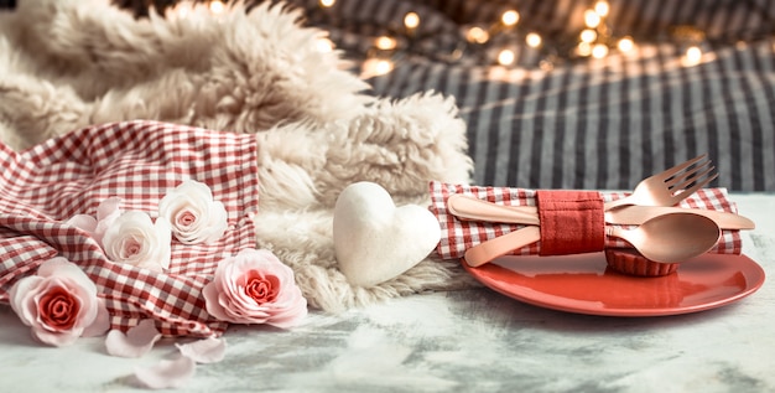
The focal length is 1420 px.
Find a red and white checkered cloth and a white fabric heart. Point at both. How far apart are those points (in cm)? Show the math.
Red and white checkered cloth: at (521, 196), depth ≈ 108.3 cm
White fabric heart: at (379, 234), depth ≈ 102.8 cm
Offset in the image plane ≈ 11.2 cm
Depth offset = 108.3 - 102.8 = 5.5 cm
Distance = √(offset in the image plane² + depth offset²) = √(11.2² + 5.5²) = 12.5 cm
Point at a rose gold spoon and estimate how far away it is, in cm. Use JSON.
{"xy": [644, 239], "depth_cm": 104.1}
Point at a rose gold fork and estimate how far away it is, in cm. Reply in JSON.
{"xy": [670, 185], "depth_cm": 108.9}
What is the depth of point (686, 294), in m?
1.004
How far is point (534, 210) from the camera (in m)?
1.064
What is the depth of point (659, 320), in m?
0.991
